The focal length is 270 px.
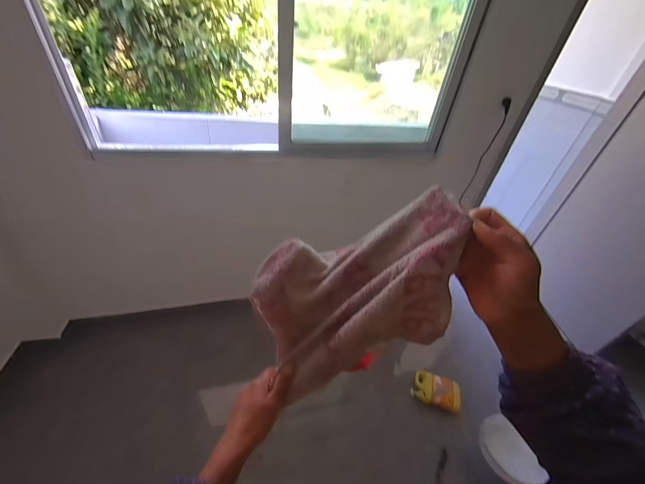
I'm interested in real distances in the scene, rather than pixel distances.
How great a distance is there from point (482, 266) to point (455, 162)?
4.058 feet

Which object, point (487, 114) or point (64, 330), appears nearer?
point (487, 114)

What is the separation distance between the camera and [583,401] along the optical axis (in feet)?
0.804

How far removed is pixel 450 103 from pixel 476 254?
3.854 feet

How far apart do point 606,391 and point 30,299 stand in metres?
1.909

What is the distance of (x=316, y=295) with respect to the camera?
38.6cm

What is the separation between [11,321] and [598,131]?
3197mm

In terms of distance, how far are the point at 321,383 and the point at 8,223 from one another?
1521mm

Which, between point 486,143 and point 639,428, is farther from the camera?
point 486,143

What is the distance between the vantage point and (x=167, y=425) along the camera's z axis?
4.301 ft

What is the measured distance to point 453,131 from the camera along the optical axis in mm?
1267

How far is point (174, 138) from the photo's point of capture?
82.99 inches

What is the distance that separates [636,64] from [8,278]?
10.425 feet

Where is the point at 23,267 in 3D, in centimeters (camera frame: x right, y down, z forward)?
(-134.1, 11.4, 122.7)

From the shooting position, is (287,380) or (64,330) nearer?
(287,380)

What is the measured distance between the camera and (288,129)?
1.153m

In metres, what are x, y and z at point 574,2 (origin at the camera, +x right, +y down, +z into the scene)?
(0.939, -0.891, 1.021)

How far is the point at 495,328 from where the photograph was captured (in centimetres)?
29.2

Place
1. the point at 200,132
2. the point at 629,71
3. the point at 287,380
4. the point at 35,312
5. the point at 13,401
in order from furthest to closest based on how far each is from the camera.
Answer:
the point at 200,132 → the point at 629,71 → the point at 35,312 → the point at 13,401 → the point at 287,380

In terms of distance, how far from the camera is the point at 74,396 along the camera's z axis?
4.003 feet

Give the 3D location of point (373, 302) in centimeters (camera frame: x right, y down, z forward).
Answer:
(5.9, 7.0, 31.7)

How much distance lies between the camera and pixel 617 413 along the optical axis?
0.770 feet

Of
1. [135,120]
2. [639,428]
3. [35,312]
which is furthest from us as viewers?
[135,120]
